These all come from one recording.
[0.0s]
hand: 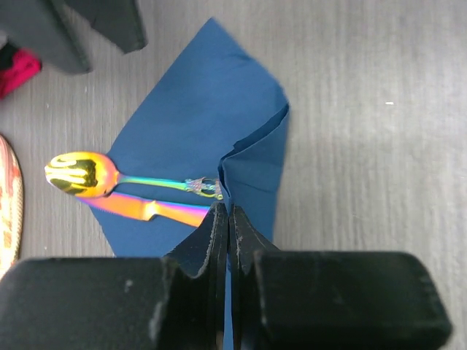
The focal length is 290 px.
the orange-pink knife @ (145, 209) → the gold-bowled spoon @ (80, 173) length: 2.5 in
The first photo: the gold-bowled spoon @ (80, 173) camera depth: 9.3 in
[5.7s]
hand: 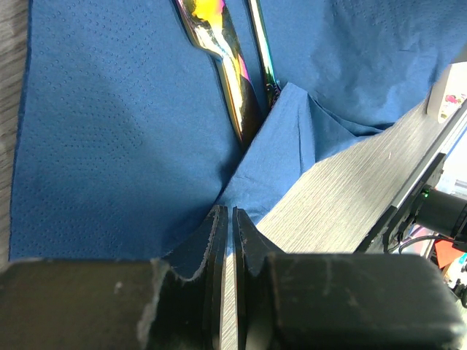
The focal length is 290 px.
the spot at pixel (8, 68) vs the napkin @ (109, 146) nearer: the spot at pixel (8, 68)
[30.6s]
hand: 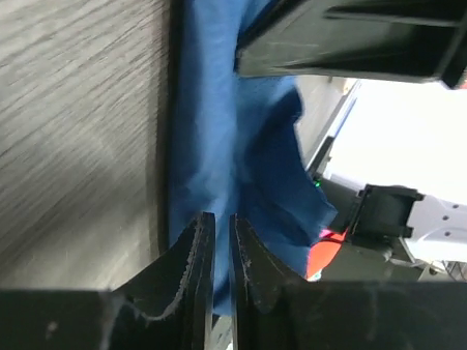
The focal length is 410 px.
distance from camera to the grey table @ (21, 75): 3.0 in
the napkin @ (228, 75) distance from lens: 5.4 in
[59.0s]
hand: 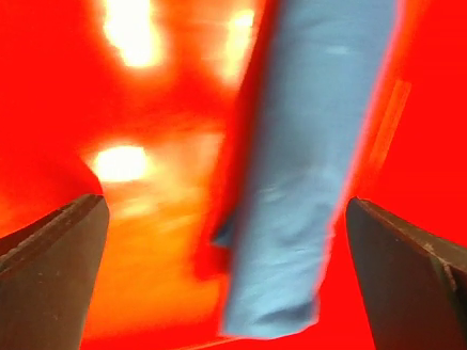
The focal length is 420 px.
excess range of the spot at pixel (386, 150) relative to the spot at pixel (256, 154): 1.6 in
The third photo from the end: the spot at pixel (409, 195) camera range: 16.7 in
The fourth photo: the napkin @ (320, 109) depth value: 6.0 in
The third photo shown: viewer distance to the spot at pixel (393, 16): 5.6 in
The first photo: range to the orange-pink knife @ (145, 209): 9.2 in
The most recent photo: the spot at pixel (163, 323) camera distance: 8.1 in
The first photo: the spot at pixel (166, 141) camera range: 9.1 in
